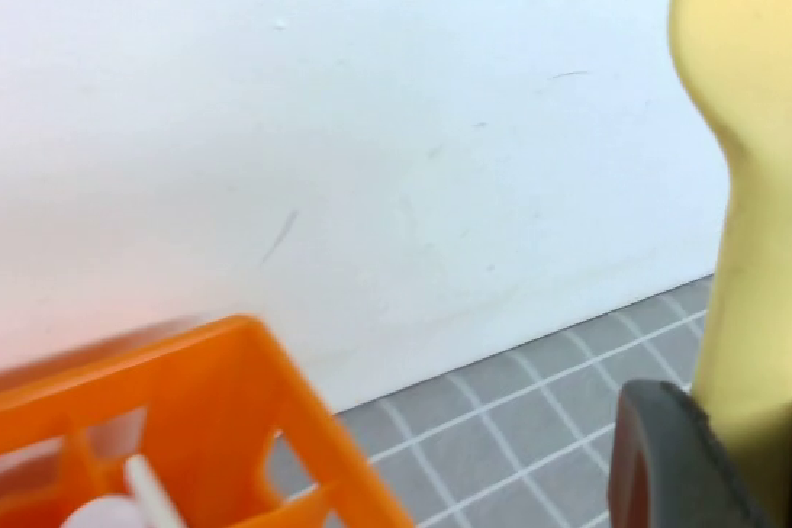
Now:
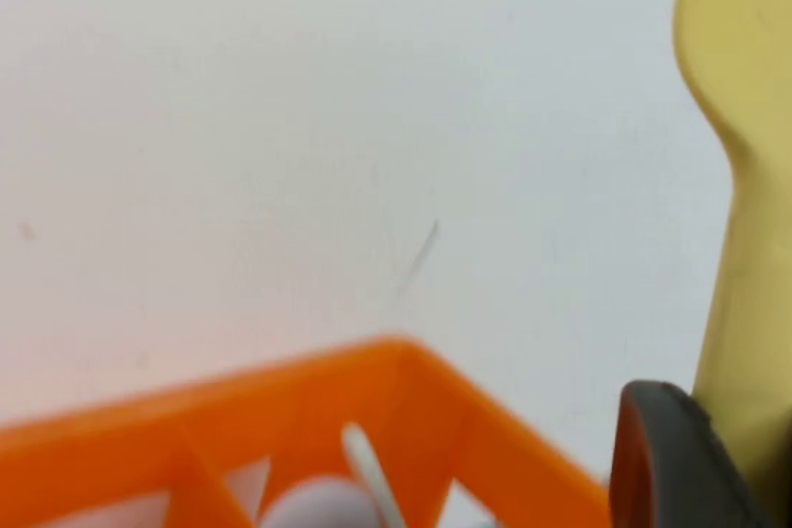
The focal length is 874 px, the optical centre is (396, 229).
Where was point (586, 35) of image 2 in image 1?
[466, 44]
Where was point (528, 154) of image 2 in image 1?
[412, 143]
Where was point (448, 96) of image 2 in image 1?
[332, 107]
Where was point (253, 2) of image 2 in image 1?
[144, 56]
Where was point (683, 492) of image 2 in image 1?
on the gripper
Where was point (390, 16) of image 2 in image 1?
[272, 52]
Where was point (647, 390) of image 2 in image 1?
on the gripper
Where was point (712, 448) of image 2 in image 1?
on the gripper
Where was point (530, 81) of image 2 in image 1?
[411, 87]
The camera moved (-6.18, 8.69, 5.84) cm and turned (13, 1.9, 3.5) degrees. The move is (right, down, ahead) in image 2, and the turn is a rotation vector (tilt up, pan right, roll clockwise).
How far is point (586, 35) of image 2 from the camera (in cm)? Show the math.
Match in image 1: (466, 44)
Lens distortion: small
Corrected for the turn = (466, 44) rotated by (-13, -1.9, -3.5) degrees = (430, 242)
Disparity in y = 242 − 35 = 207 px
Pixels from centre = 242 − 229 = 13 px
Depth = (focal length × move down − pixels from centre × move ahead) ÷ disparity = (874 × 8.69 − 13 × 5.84) ÷ 207 = (7595.06 − 75.92) ÷ 207 = 7519.14 ÷ 207 = 36.3 cm
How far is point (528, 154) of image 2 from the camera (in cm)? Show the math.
Match in image 1: (412, 143)
Lens distortion: small
Corrected for the turn = (412, 143) rotated by (-13, -1.9, -3.5) degrees = (384, 342)
Disparity in y = 342 − 154 = 188 px
Pixels from centre = 342 − 229 = 113 px
Depth = (focal length × move down − pixels from centre × move ahead) ÷ disparity = (874 × 8.69 − 113 × 5.84) ÷ 188 = (7595.06 − 659.92) ÷ 188 = 6935.14 ÷ 188 = 36.9 cm
